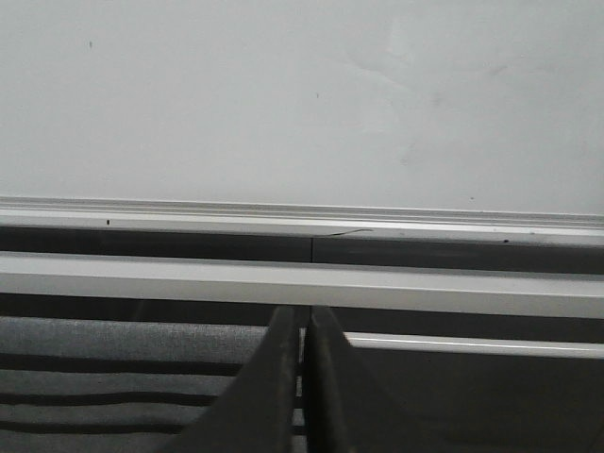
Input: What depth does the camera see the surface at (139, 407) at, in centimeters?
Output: 36.1 centimeters or so.
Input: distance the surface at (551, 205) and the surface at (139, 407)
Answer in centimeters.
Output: 32.1 centimeters or so.
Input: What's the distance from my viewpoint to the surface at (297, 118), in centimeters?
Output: The surface at (297, 118) sits about 22.2 centimeters away.
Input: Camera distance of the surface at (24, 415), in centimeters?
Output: I'd estimate 37.1 centimeters.
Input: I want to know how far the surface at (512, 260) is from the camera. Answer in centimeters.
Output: 26.9 centimeters or so.
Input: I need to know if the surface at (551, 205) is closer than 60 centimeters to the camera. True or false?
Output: True
